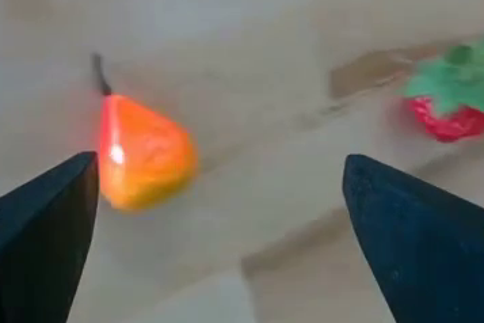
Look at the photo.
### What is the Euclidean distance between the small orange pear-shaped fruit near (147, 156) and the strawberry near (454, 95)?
11.9cm

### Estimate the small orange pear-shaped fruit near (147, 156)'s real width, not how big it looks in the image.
2.9cm

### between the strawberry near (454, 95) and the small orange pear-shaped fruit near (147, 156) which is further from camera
the strawberry

